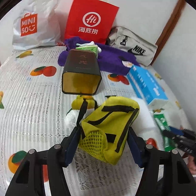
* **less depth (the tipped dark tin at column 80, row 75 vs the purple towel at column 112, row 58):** the tipped dark tin
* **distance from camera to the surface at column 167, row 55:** 553 millimeters
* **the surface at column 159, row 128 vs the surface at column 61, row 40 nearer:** the surface at column 159, row 128
